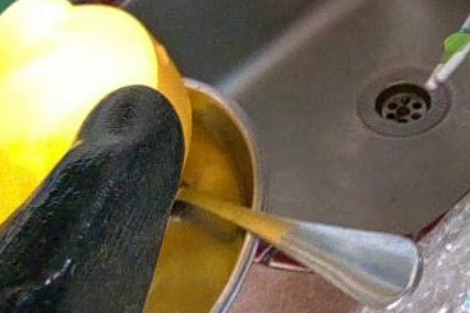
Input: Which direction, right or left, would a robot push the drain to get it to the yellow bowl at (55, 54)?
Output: left
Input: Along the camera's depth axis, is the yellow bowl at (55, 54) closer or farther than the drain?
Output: closer
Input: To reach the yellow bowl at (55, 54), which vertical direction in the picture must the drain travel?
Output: up
